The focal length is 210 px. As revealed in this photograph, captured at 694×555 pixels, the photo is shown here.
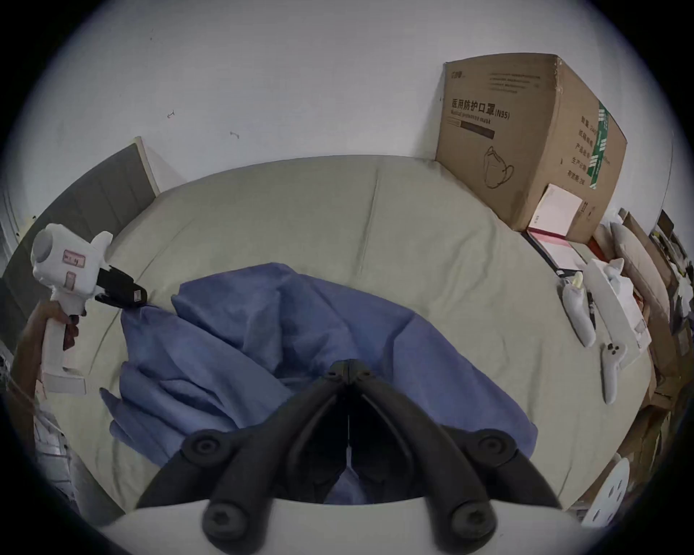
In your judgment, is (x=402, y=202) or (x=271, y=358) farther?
(x=402, y=202)

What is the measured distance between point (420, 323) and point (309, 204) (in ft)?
1.21

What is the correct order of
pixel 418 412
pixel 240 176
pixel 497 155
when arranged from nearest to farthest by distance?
pixel 418 412
pixel 497 155
pixel 240 176

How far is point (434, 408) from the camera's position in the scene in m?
0.15

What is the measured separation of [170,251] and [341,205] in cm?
42.3

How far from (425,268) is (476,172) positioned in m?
0.51

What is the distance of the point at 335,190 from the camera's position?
20.03 inches

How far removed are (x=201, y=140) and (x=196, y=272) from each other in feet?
2.75

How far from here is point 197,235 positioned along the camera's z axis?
399mm

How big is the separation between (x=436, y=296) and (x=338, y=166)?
0.60 m

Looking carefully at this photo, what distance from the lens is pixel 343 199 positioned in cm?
46.9

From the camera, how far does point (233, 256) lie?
1.101ft

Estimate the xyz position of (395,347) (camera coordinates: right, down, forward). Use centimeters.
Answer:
(4.8, 6.8, 19.0)

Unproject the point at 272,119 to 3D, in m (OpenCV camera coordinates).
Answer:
(-0.314, -0.671, 0.663)

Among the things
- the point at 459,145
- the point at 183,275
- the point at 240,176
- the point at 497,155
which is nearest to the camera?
the point at 183,275

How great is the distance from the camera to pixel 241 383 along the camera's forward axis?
0.15 metres

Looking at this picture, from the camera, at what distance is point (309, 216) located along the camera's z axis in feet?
1.36

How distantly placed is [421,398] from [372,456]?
0.11 m

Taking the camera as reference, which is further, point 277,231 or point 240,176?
point 240,176

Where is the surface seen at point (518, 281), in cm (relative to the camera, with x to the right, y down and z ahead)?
(31.1, 0.6, 28.8)

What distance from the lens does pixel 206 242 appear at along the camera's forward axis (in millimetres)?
373

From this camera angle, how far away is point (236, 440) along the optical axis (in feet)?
0.15
